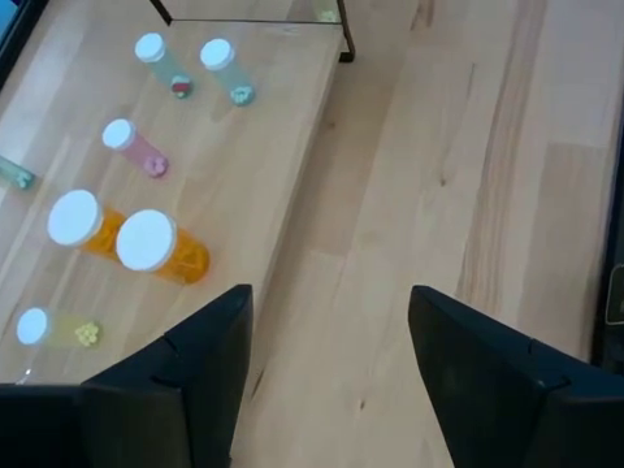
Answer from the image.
The up/down move of the end effector in its own frame that lines it up with the small white-capped medicine bottle at pixel (217, 56) is 8 cm up.
Measured along the approach axis, the fingertips are short of the small white-capped medicine bottle at pixel (217, 56) by 27 cm.
The white cap at pixel (146, 245) lies ahead of the gripper tips, along the gripper axis, by 18 cm.
The sideways correction needed to align the end effector with the white cap at pixel (146, 245) is 11 cm to the left.
Measured sideways from the fingers, the position of the small white-capped medicine bottle at pixel (217, 56) is 7 cm to the left.
